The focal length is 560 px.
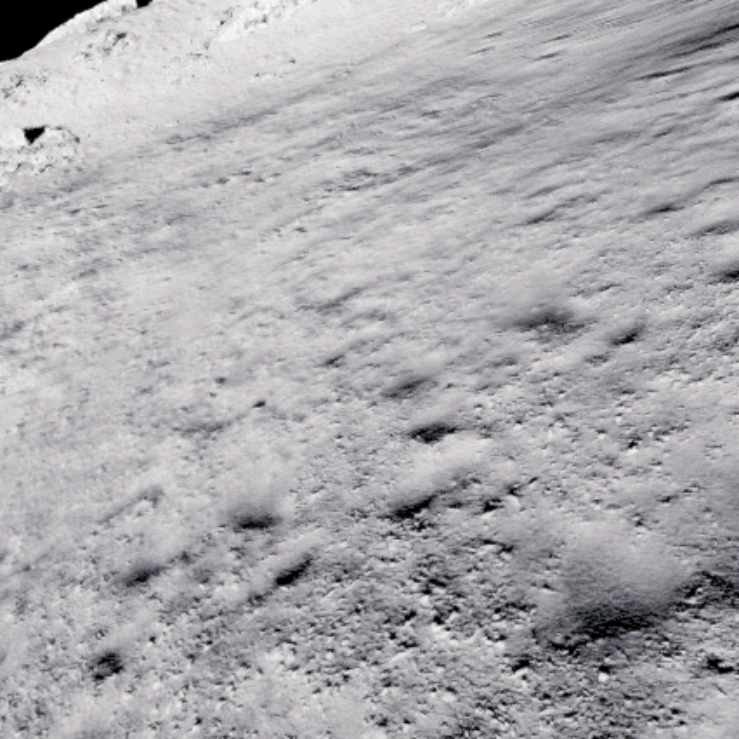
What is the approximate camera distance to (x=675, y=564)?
11.6 feet

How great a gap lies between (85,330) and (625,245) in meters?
17.0

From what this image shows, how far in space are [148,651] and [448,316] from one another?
5.41 m

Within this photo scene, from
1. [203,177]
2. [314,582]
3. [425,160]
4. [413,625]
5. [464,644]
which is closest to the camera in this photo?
[464,644]

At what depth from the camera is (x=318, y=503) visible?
6.38 metres

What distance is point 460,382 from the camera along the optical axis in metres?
6.65

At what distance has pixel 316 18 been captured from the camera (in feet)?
146

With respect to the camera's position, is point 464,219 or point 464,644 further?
point 464,219

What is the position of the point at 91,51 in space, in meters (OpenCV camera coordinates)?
(-24.99, -29.18, 53.28)

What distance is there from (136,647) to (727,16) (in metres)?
18.9

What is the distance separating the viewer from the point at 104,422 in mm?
12768

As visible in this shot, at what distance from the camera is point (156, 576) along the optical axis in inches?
283

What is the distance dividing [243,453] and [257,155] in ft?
68.8

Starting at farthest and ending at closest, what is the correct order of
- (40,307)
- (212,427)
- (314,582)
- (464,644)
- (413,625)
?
1. (40,307)
2. (212,427)
3. (314,582)
4. (413,625)
5. (464,644)

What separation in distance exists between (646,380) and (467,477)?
193 cm

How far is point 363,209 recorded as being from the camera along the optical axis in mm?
14736

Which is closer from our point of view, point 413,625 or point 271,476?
point 413,625

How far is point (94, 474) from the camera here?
11.1 metres

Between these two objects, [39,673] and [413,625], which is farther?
[39,673]

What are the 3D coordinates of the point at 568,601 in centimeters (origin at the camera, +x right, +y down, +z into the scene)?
(140, 161, 378)

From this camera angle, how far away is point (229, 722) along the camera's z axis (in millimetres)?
4714

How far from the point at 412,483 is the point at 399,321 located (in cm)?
371

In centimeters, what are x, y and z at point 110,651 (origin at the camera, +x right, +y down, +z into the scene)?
(-276, 305, 656)
